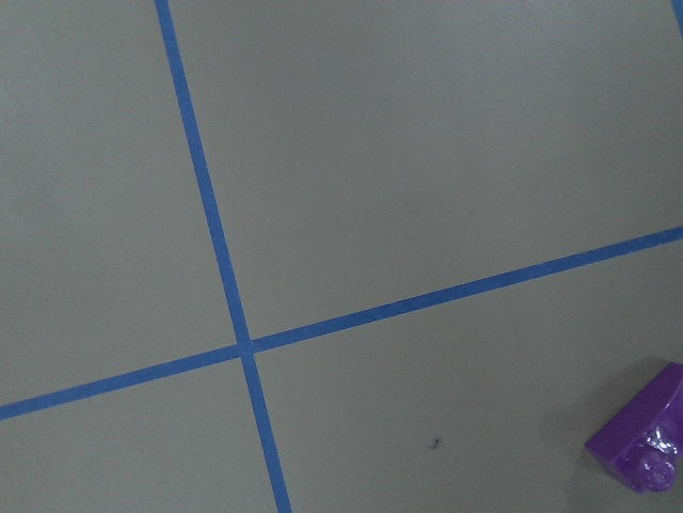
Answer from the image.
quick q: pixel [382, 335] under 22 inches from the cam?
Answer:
yep
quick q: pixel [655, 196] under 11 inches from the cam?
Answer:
nope
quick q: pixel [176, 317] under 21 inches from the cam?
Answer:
yep
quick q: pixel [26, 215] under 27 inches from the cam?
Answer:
yep
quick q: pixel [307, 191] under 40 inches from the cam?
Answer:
yep
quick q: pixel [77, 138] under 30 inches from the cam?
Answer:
yep
